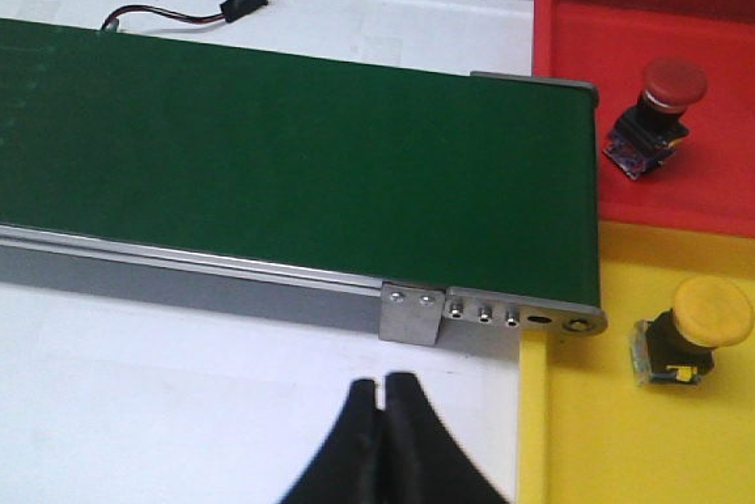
Query: Starting a slow upward pan at the bottom of the picture, which would a viewer see before the other: the red button at 674,81 or the yellow button at 712,310?
Result: The yellow button.
Query: After flipping this image so left swaps with right, is the yellow tray at 653,481 on the right or left?
Result: Left.
Query: Where should a robot be, left or right of the red button at 674,81, to push it away from the side edge of the picture it's nearest?
Result: Right.
